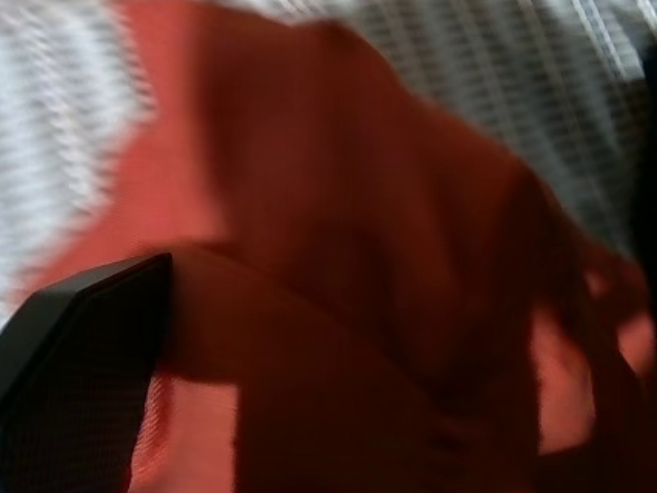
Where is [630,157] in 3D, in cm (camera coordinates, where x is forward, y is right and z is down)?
(17.8, 9.2, -2.7)

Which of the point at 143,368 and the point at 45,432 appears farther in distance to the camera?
the point at 143,368

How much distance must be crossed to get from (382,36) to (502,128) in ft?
0.148

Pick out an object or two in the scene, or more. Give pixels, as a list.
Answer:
- red-orange garment [365,227]

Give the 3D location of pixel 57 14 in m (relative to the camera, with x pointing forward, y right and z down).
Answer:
(0.158, -0.071, -0.061)

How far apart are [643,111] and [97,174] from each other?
16.1cm

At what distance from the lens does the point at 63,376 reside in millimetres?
78

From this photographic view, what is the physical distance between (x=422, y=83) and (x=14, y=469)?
0.143 m

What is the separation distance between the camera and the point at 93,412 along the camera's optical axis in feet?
0.281

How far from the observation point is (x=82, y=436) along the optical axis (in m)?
0.083

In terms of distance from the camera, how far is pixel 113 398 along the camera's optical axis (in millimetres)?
92

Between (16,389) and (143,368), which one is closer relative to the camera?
(16,389)

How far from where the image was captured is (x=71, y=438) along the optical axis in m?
0.080

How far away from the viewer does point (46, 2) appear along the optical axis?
0.157 m

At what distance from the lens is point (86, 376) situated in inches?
3.32

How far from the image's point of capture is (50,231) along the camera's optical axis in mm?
152
